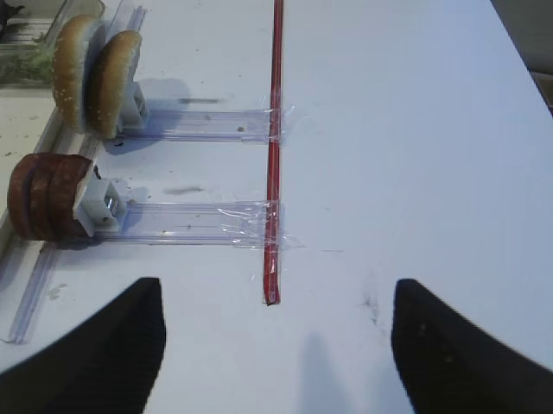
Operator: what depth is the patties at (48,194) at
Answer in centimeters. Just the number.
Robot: 28.4
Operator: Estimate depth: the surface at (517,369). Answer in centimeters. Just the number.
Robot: 7.4
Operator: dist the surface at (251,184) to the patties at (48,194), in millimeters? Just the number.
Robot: 152
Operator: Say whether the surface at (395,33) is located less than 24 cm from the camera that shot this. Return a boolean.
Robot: False
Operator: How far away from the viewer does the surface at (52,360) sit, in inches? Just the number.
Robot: 3.0
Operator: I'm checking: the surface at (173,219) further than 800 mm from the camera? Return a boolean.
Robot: False
